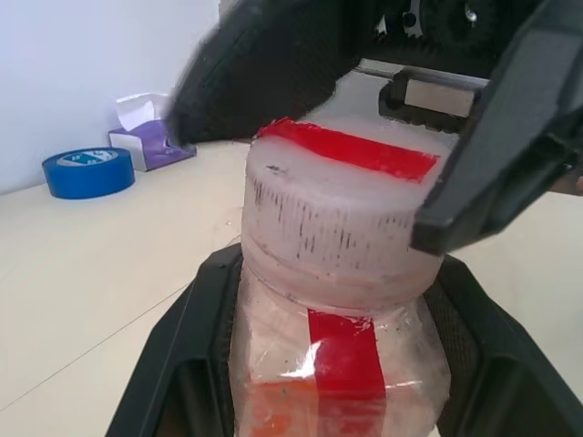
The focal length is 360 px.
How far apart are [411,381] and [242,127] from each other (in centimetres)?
5.7

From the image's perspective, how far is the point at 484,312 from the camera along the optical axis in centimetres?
6.6

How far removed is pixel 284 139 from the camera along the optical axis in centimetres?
7.0

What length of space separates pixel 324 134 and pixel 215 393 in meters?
0.05

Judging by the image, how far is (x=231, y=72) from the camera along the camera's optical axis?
0.220 ft

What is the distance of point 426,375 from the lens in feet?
0.21

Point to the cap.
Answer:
[341, 218]

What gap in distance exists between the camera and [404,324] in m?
0.07

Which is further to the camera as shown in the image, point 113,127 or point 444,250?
point 113,127

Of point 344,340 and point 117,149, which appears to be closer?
point 344,340

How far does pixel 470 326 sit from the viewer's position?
63mm

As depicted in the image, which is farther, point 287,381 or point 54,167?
point 54,167

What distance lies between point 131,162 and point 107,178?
0.06 meters

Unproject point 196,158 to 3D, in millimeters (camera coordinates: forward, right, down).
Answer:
(679, -180, -113)

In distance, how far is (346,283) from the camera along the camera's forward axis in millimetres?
61

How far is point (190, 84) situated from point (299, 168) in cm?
2.5

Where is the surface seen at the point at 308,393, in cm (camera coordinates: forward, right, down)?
(6.1, 0.3, 3.0)

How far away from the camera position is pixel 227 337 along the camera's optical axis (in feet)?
0.21
